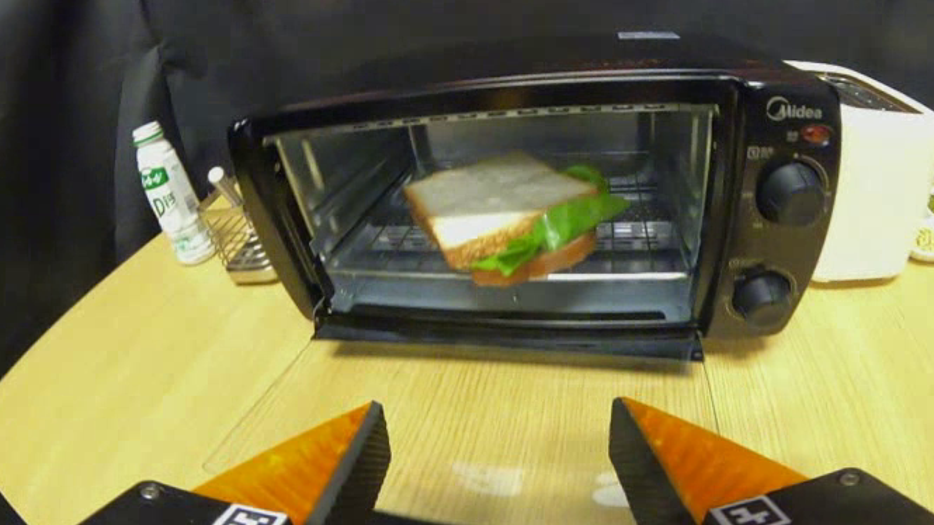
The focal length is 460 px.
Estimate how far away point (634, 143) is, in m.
0.414
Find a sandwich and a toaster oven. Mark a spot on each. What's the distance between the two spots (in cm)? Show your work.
Sandwich: at (511, 214), depth ≈ 26.2 cm
Toaster oven: at (711, 139), depth ≈ 20.1 cm
Difference in the image plane ≈ 10.2 cm
Depth difference = 26.2 - 20.1 = 6.1 cm
Distance = sqrt(difference in the image plane^2 + depth difference^2) = sqrt(10.2^2 + 6.1^2) = 11.9 cm
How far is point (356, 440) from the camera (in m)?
0.118
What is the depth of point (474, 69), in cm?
24.6
